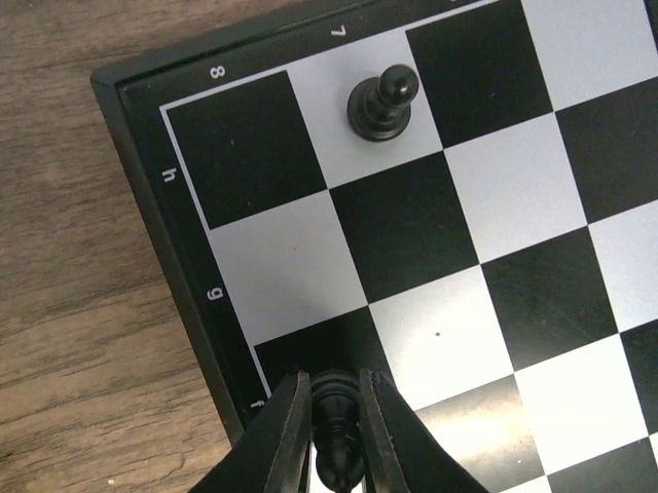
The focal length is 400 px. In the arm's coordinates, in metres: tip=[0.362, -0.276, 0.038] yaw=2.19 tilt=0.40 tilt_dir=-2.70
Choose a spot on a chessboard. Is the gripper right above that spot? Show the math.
Chessboard: pixel (467, 256)
Going straight down, the gripper lands at: (332, 380)
Gap right in the image ≈ 0.036 m
Gap up in the image ≈ 0.031 m
Image right, in the arm's axes = (cos(yaw), sin(yaw)) = (cos(2.19), sin(2.19)) = (-0.580, 0.814)
Image up, in the arm's axes = (-sin(yaw), cos(yaw)) = (-0.814, -0.580)
Move = gap right × image right + gap up × image up = 0.036 × (-0.580, 0.814) + 0.031 × (-0.814, -0.580) = (-0.046, 0.011) m
Target = tip + move = (0.362, -0.276) + (-0.046, 0.011) = (0.316, -0.265) m
Distance to move = √((-0.046)² + 0.011²) = 0.047 m
Lined up (within 0.02 m)? 0.047 ≥ 0.02, so no
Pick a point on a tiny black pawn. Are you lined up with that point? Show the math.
Tiny black pawn: pixel (380, 102)
Going straight down, the gripper lands at: (332, 380)
Gap right in the image ≈ 0.010 m
Gap up in the image ≈ 0.065 m
Image right, in the arm's axes = (cos(yaw), sin(yaw)) = (cos(2.19), sin(2.19)) = (-0.580, 0.814)
Image up, in the arm's axes = (-sin(yaw), cos(yaw)) = (-0.814, -0.580)
Move = gap right × image right + gap up × image up = 0.010 × (-0.580, 0.814) + 0.065 × (-0.814, -0.580) = (-0.059, -0.030) m
Target = tip + move = (0.362, -0.276) + (-0.059, -0.030) = (0.303, -0.306) m
Distance to move = √((-0.059)² + (-0.030)²) = 0.066 m
Lined up (within 0.02 m)? 0.066 ≥ 0.02, so no
